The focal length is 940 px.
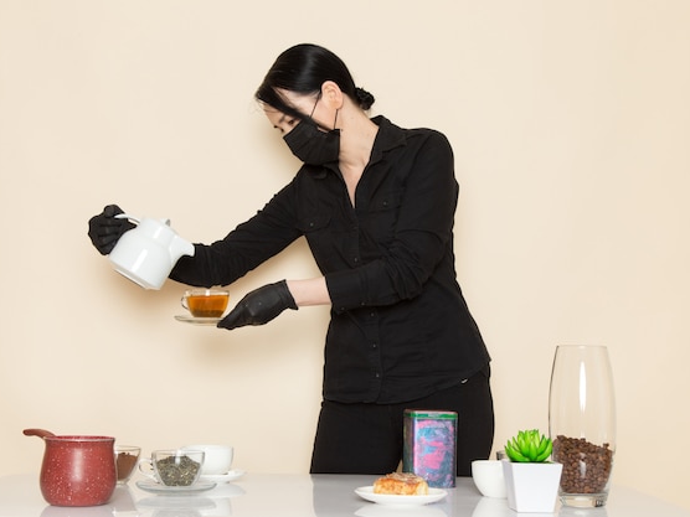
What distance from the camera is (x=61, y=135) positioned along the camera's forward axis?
258 centimetres

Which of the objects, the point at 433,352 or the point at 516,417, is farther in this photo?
the point at 516,417

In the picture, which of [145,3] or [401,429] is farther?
[145,3]

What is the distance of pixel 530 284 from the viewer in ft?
8.51

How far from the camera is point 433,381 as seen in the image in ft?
6.85

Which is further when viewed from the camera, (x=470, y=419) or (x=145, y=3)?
(x=145, y=3)

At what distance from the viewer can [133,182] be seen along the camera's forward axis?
102 inches

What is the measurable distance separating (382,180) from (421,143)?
12 centimetres

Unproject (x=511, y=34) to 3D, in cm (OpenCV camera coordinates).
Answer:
(47, -63, 263)

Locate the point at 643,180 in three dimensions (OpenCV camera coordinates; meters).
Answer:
(0.83, -0.22, 2.61)

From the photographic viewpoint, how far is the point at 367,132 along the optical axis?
7.34 ft

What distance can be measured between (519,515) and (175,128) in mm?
1570

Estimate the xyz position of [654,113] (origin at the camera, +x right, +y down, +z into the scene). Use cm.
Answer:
(86, -40, 262)

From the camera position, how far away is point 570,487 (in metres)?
1.52

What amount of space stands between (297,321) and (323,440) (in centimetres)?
48

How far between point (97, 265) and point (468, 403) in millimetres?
1115

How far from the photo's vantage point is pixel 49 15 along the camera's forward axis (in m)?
2.59

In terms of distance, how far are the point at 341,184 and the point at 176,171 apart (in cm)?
57

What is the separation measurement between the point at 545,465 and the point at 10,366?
5.34 ft

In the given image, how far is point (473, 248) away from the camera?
2.59 meters

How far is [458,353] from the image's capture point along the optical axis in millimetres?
2116
